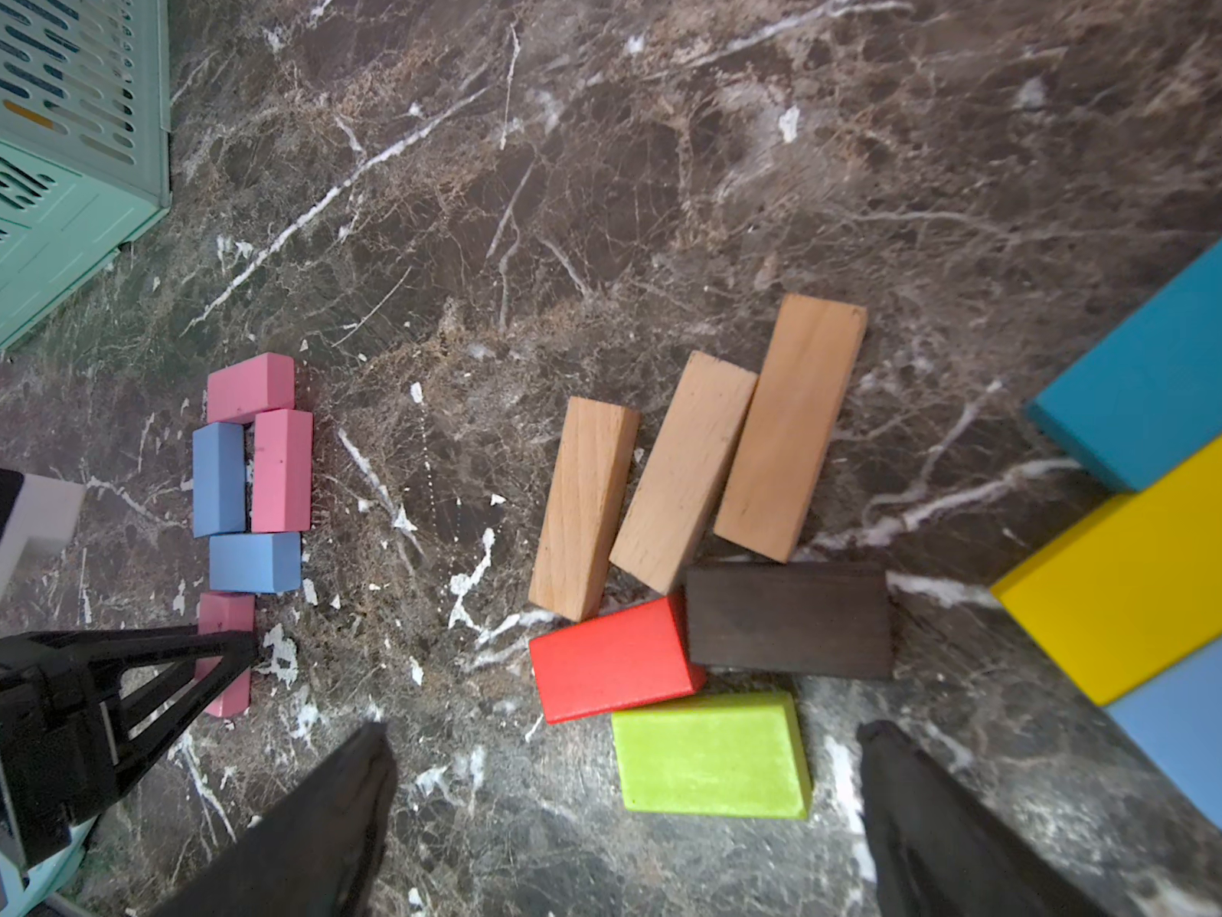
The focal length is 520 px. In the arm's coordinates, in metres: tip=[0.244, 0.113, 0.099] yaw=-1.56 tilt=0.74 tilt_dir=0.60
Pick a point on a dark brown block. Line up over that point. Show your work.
Dark brown block: at (799, 618)
Spot straight below the gripper: (734, 662)
Gap right in the picture ≈ 0.020 m
Gap up in the picture ≈ 0.015 m
Picture right, in the arm's axes = (cos(yaw), sin(yaw)) = (cos(-1.56), sin(-1.56)) = (0.011, -1.000)
Picture up, in the arm's axes = (-sin(yaw), cos(yaw)) = (1.000, 0.011)
Move = gap right · picture right + gap up · picture up = 0.020 · (0.011, -1.000) + 0.015 · (1.000, 0.011) = (0.015, -0.020) m
Goal = tip + move = (0.244, 0.113) + (0.015, -0.020) = (0.259, 0.093) m
Distance to move = √(0.015² + (-0.020)²) = 0.025 m
Lined up before moving (within 0.02 m)? 0.025 ≥ 0.02, so no
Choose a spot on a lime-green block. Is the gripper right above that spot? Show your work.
Lime-green block: at (713, 755)
Spot straight below the gripper: (734, 662)
Gap right in the picture ≈ -0.007 m
Gap up in the picture ≈ -0.027 m
Picture right, in the arm's axes = (cos(yaw), sin(yaw)) = (cos(-1.56), sin(-1.56)) = (0.011, -1.000)
Picture up, in the arm's axes = (-sin(yaw), cos(yaw)) = (1.000, 0.011)
Move = gap right · picture right + gap up · picture up = -0.007 · (0.011, -1.000) + (-0.027) · (1.000, 0.011) = (-0.027, 0.007) m
Goal = tip + move = (0.244, 0.113) + (-0.027, 0.007) = (0.217, 0.120) m
Distance to move = √((-0.027)² + 0.007²) = 0.028 m
Lined up (within 0.02 m)? 0.028 ≥ 0.02, so no
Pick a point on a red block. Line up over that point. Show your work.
Red block: at (615, 663)
Spot straight below the gripper: (734, 662)
Gap right in the picture ≈ -0.041 m
Gap up in the picture ≈ -0.005 m
Picture right, in the arm's axes = (cos(yaw), sin(yaw)) = (cos(-1.56), sin(-1.56)) = (0.011, -1.000)
Picture up, in the arm's axes = (-sin(yaw), cos(yaw)) = (1.000, 0.011)
Move = gap right · picture right + gap up · picture up = -0.041 · (0.011, -1.000) + (-0.005) · (1.000, 0.011) = (-0.005, 0.041) m
Goal = tip + move = (0.244, 0.113) + (-0.005, 0.041) = (0.239, 0.154) m
Distance to move = √((-0.005)² + 0.041²) = 0.041 m
Lined up before moving (within 0.02 m)? 0.041 ≥ 0.02, so no
